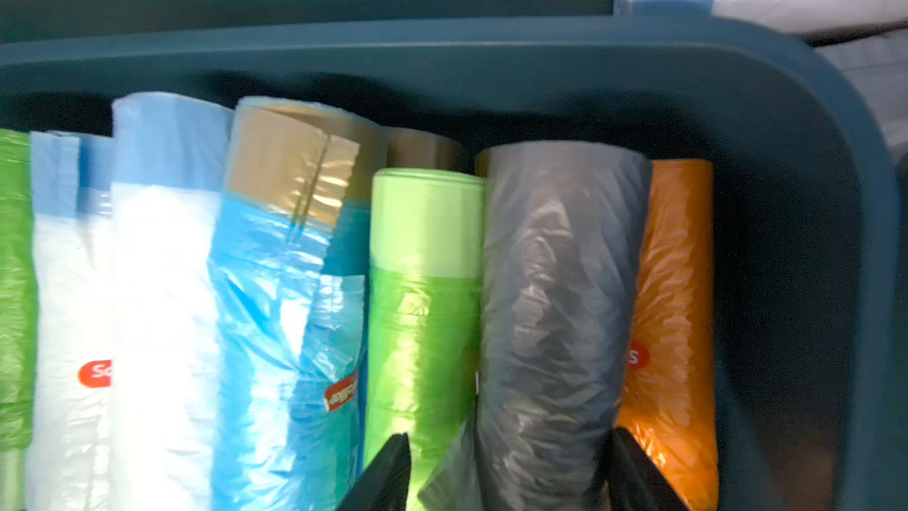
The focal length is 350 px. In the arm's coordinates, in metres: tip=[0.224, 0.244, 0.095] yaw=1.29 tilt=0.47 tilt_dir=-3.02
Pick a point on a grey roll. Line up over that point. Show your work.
Grey roll: pixel (511, 496)
Spot straight below the gripper: (508, 464)
Offset right in the image ≈ 0.002 m
Offset up in the image ≈ -0.004 m
Image right, in the arm's axes = (cos(yaw), sin(yaw)) = (cos(1.29), sin(1.29)) = (0.277, 0.961)
Image up, in the arm's axes = (-sin(yaw), cos(yaw)) = (-0.961, 0.277)
Move = offset right × image right + offset up × image up = 0.002 × (0.277, 0.961) + (-0.004) × (-0.961, 0.277) = (0.004, 0.001) m
Target = tip + move = (0.224, 0.244) + (0.004, 0.001) = (0.228, 0.245) m
Length of the move = √(0.004² + 0.001²) = 0.004 m
Lined up before moving (within 0.02 m)? 0.004 < 0.02, so yes
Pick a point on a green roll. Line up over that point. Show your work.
Green roll: pixel (429, 205)
Spot straight below the gripper: (508, 464)
Offset right in the image ≈ -0.023 m
Offset up in the image ≈ 0.066 m
Image right, in the arm's axes = (cos(yaw), sin(yaw)) = (cos(1.29), sin(1.29)) = (0.277, 0.961)
Image up, in the arm's axes = (-sin(yaw), cos(yaw)) = (-0.961, 0.277)
Move = offset right × image right + offset up × image up = -0.023 × (0.277, 0.961) + 0.066 × (-0.961, 0.277) = (-0.070, -0.004) m
Target = tip + move = (0.224, 0.244) + (-0.070, -0.004) = (0.154, 0.240) m
Length of the move = √((-0.070)² + (-0.004)²) = 0.070 m
Lined up before moving (within 0.02 m)? 0.070 ≥ 0.02, so no
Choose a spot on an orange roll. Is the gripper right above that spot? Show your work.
Orange roll: pixel (669, 394)
Spot straight below the gripper: (508, 464)
Offset right in the image ≈ 0.052 m
Offset up in the image ≈ 0.008 m
Image right, in the arm's axes = (cos(yaw), sin(yaw)) = (cos(1.29), sin(1.29)) = (0.277, 0.961)
Image up, in the arm's axes = (-sin(yaw), cos(yaw)) = (-0.961, 0.277)
Move = offset right × image right + offset up × image up = 0.052 × (0.277, 0.961) + 0.008 × (-0.961, 0.277) = (0.007, 0.052) m
Target = tip + move = (0.224, 0.244) + (0.007, 0.052) = (0.231, 0.296) m
Length of the move = √(0.007² + 0.052²) = 0.052 m
Lined up (within 0.02 m)? 0.052 ≥ 0.02, so no
